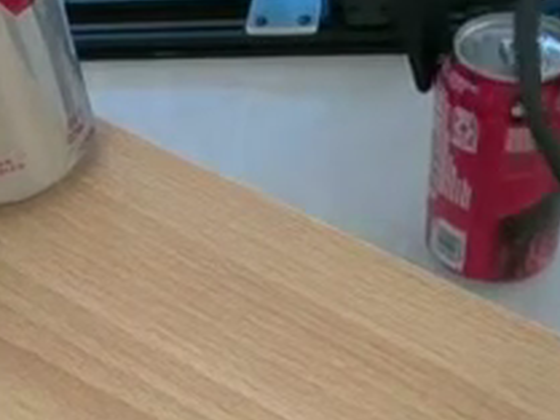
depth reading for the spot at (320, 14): 0.617 m.
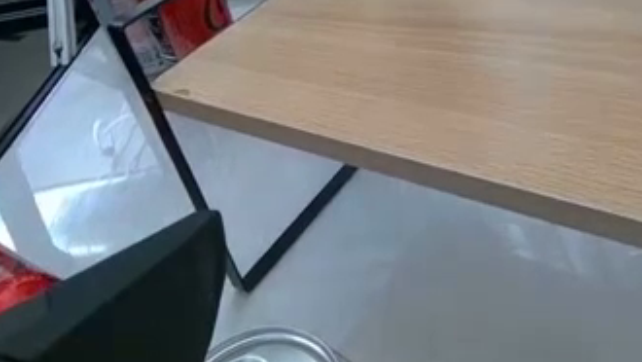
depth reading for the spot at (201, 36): 0.526 m.
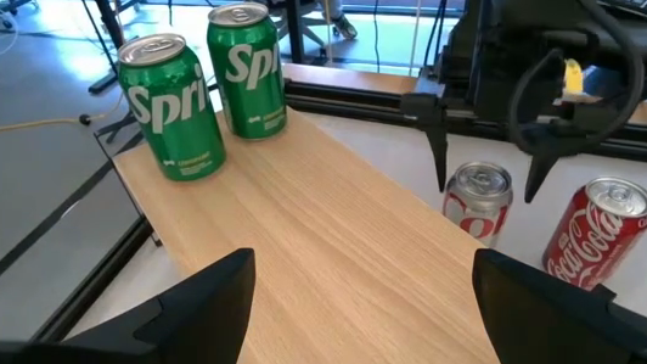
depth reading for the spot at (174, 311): 0.068 m.
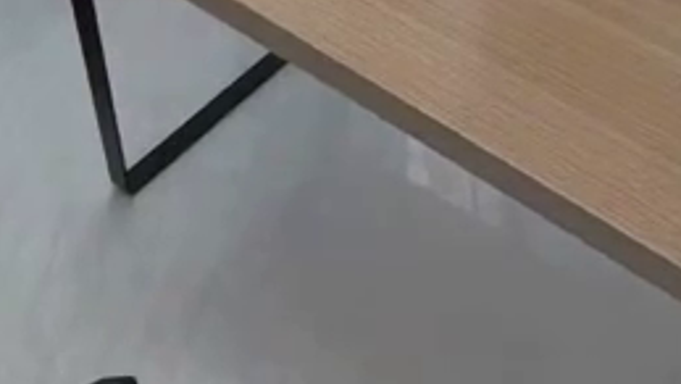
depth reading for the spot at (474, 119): 0.234 m.
